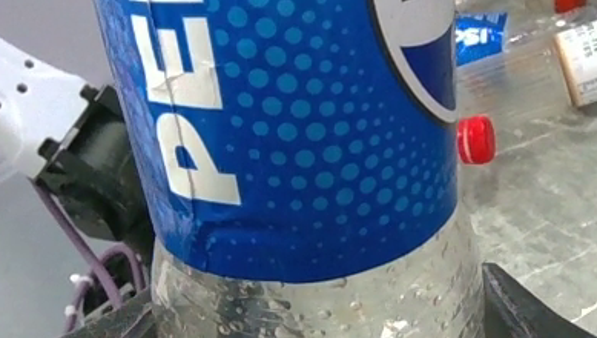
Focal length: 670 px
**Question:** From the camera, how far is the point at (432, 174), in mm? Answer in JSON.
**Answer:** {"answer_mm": 91}

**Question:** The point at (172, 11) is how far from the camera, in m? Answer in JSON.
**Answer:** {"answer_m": 0.077}

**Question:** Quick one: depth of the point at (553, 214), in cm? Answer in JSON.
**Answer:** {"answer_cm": 41.6}

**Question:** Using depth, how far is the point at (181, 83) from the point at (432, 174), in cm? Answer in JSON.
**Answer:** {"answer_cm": 3.6}

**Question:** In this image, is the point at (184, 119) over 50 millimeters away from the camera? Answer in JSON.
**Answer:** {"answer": true}

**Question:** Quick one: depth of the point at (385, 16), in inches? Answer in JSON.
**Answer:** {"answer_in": 3.0}

